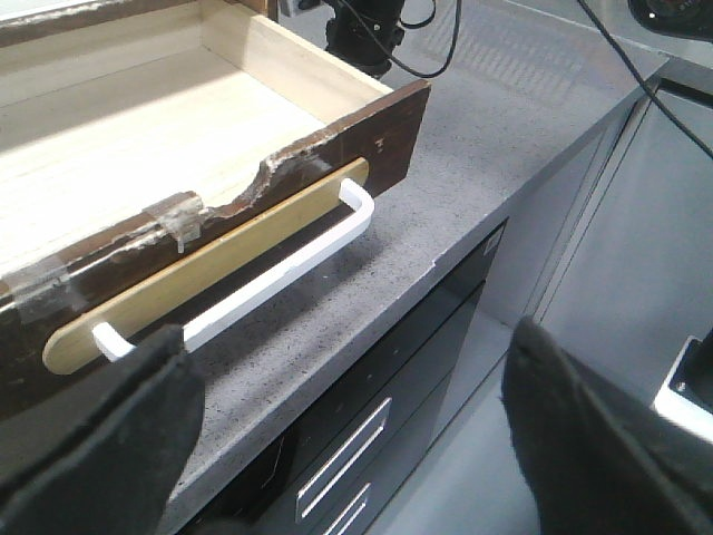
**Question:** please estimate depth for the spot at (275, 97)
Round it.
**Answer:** Roughly 0.43 m from the viewpoint.

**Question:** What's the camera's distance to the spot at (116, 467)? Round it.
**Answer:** That's 0.08 m.

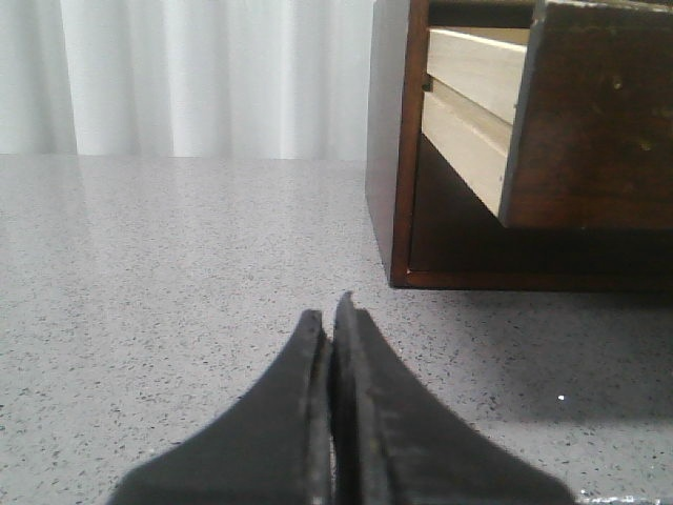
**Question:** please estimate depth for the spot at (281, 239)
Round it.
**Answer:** Roughly 0.47 m from the viewpoint.

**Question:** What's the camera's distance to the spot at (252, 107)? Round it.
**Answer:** That's 0.77 m.

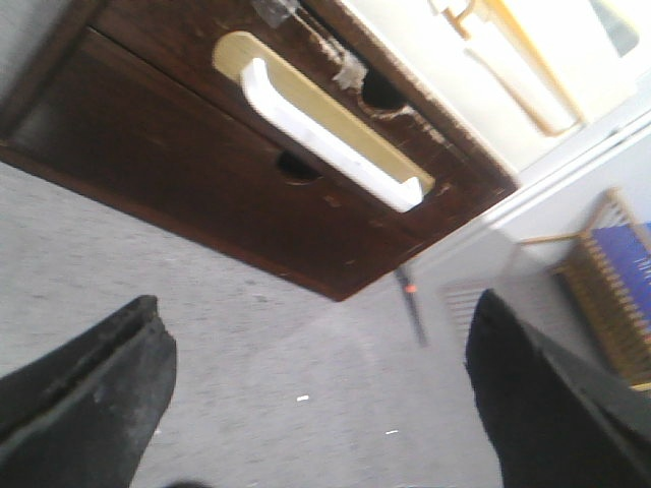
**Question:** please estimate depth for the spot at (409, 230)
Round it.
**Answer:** Roughly 0.43 m from the viewpoint.

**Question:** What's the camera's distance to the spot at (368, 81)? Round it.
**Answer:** That's 0.32 m.

